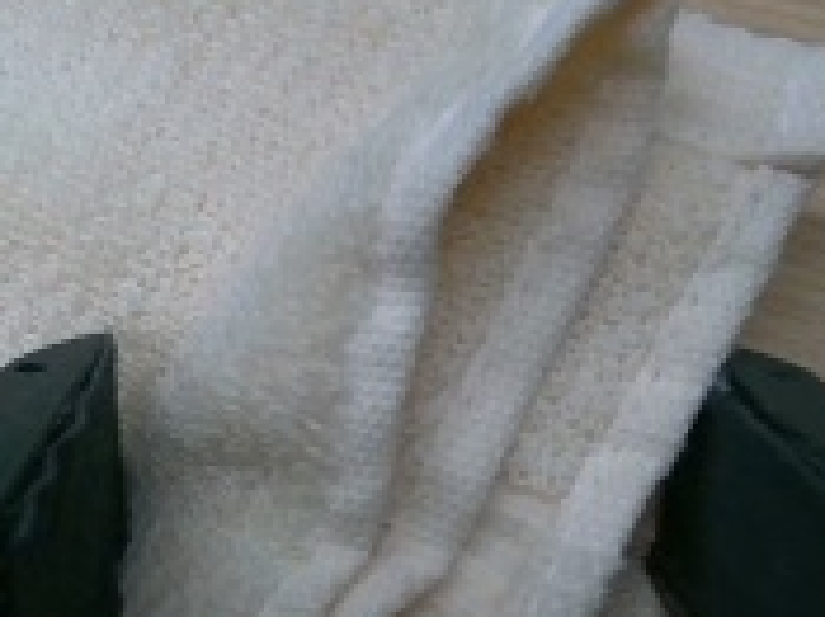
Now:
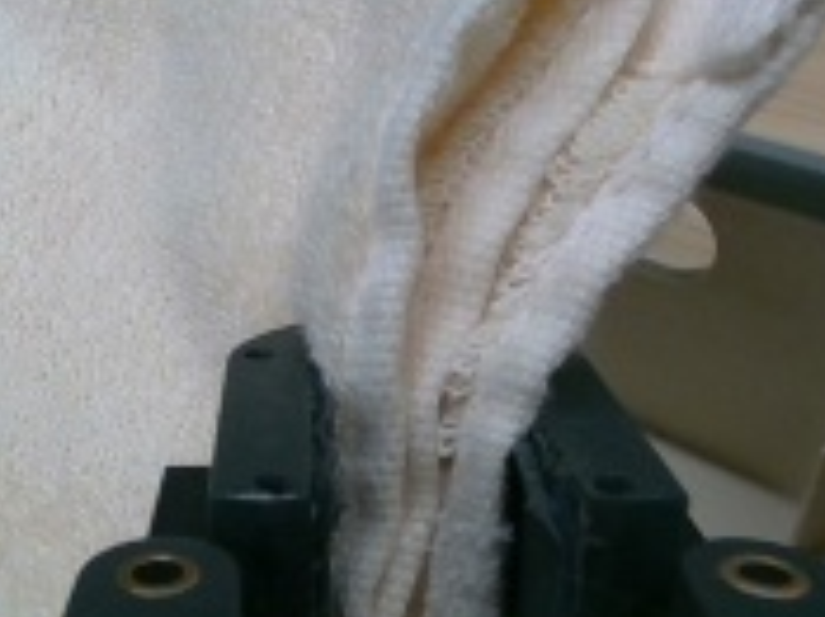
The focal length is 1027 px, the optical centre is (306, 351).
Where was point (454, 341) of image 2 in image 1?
moved
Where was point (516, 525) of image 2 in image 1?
on the gripper
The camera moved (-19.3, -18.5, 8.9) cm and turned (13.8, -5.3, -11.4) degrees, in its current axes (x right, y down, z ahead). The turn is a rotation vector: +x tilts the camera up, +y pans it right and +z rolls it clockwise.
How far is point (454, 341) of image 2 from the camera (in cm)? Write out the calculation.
Same point in image 1: it moved, so can't triangulate
Estimated depth ≈ 8.8 cm
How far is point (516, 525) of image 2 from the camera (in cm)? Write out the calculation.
Same point in image 1: it moves with the camera, so can't triangulate
Estimated depth ≈ 8.6 cm
